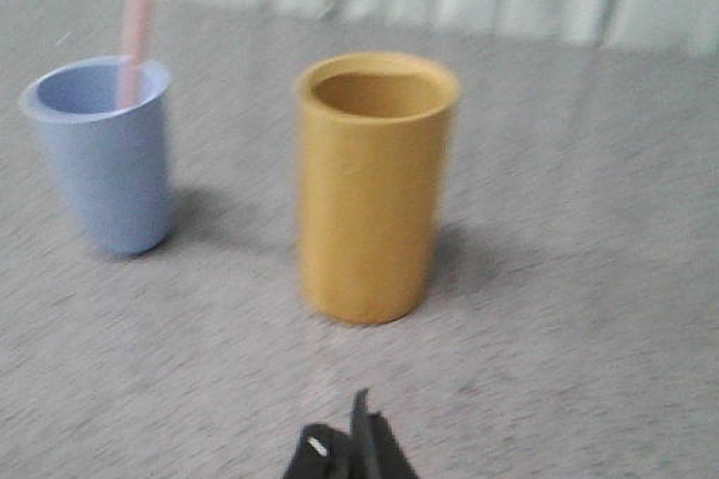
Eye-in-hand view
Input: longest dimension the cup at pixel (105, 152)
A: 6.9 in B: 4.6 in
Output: B: 4.6 in
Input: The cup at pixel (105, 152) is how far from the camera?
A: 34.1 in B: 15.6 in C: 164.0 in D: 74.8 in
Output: B: 15.6 in
